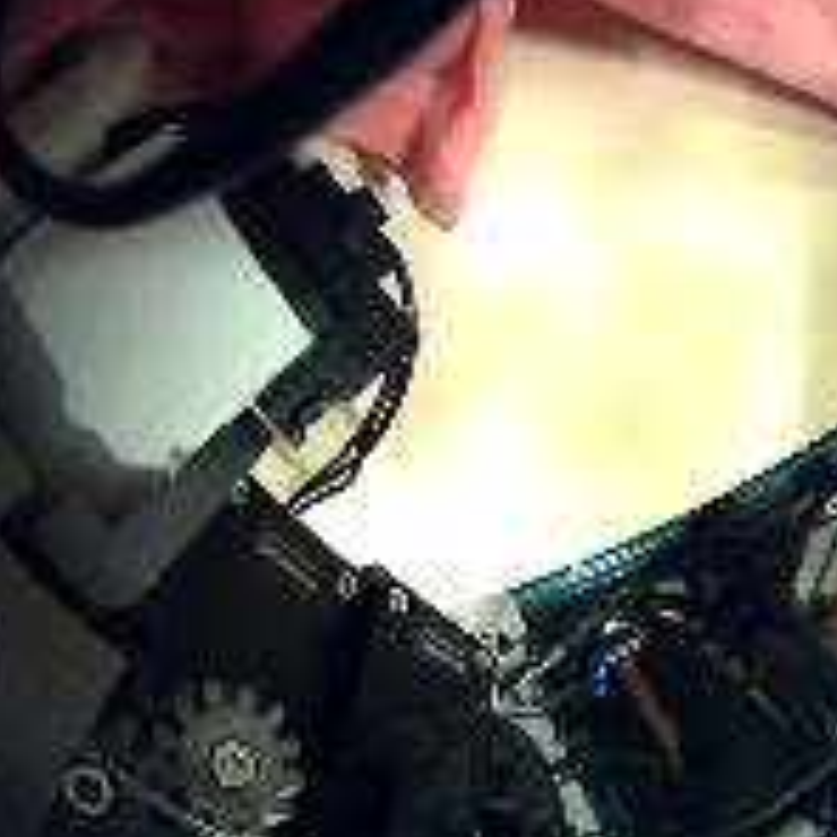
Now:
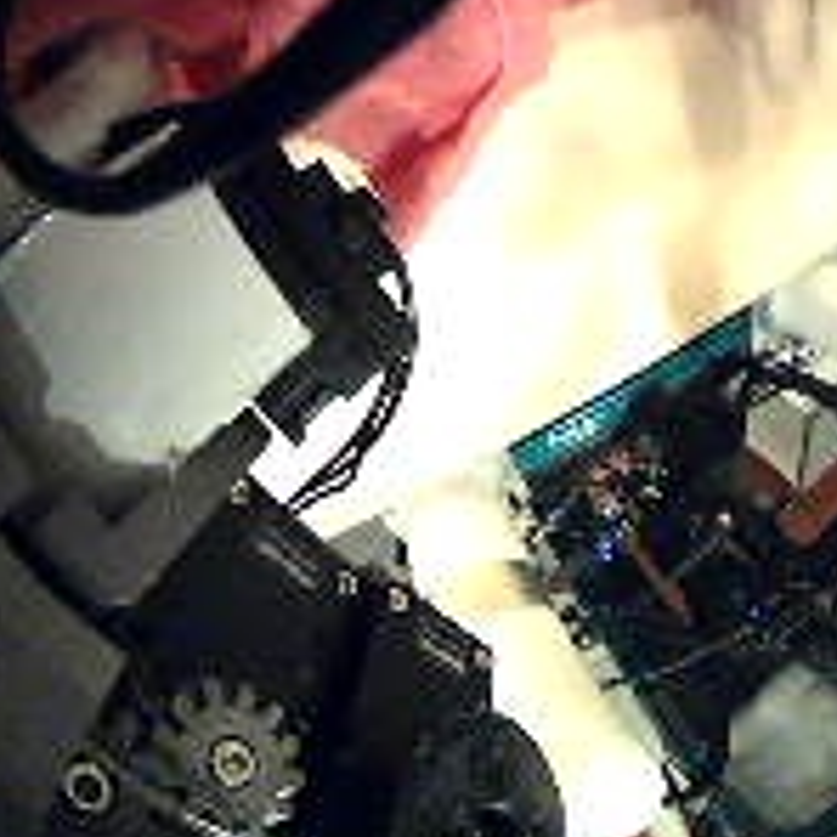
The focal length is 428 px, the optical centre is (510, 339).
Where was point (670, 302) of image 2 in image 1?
[803, 389]
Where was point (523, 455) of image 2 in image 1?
[526, 593]
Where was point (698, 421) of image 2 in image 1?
[755, 545]
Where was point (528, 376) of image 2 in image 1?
[569, 492]
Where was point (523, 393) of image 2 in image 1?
[553, 519]
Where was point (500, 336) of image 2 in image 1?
[534, 415]
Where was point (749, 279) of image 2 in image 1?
out of view
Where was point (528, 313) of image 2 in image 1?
[596, 379]
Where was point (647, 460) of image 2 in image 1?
[684, 592]
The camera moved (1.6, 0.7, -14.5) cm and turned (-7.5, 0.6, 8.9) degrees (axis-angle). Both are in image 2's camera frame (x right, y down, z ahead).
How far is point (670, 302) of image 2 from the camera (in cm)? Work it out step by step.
Match in image 1: (803, 389)
Lens distortion: too large to triangulate
Depth by eye ≈ 33.5 cm
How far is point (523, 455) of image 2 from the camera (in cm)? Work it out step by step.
Match in image 1: (526, 593)
Lens distortion: too large to triangulate
Depth by eye ≈ 41.6 cm
